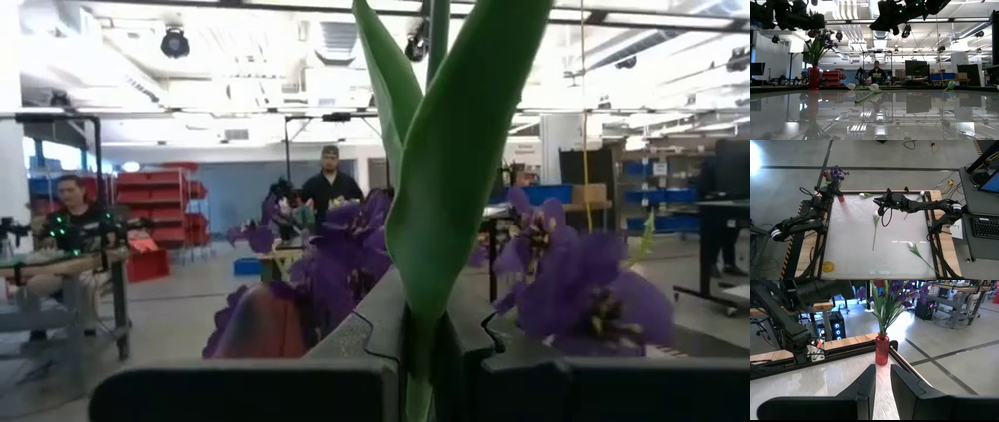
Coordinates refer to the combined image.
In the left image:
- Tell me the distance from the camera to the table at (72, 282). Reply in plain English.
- Looking through the camera, the table at (72, 282) is about 2.39m away.
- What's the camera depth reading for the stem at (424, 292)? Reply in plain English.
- The stem at (424, 292) is at a depth of 0.08m.
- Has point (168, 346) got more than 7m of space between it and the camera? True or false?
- false
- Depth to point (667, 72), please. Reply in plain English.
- By my estimate, point (667, 72) is 4.85m from the camera.
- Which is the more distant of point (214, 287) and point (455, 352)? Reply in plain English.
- Looking at point (214, 287) and point (455, 352), the one further back is point (214, 287).
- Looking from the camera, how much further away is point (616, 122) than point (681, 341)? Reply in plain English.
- The depth gap between point (681, 341) and the farther point (616, 122) is 2.37m.
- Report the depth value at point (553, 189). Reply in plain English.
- By my estimate, point (553, 189) is 3.66m from the camera.
